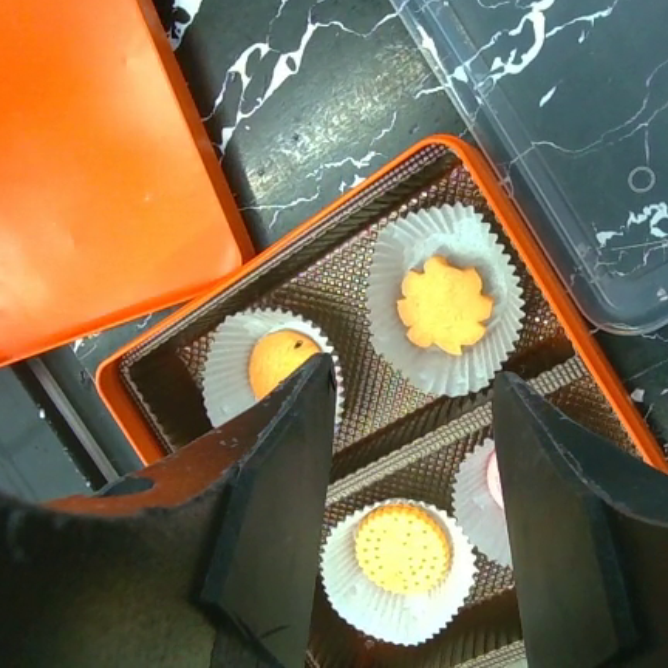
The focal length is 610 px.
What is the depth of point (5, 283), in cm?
34.4
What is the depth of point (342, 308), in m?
0.289
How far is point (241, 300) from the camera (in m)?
0.284
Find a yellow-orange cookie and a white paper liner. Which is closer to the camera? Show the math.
Yellow-orange cookie: at (402, 545), depth ≈ 29.5 cm
White paper liner: at (450, 231), depth ≈ 26.2 cm
Compare the depths: 26.2 < 29.5
Answer: white paper liner
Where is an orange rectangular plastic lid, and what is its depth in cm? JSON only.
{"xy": [76, 212], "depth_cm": 32.5}
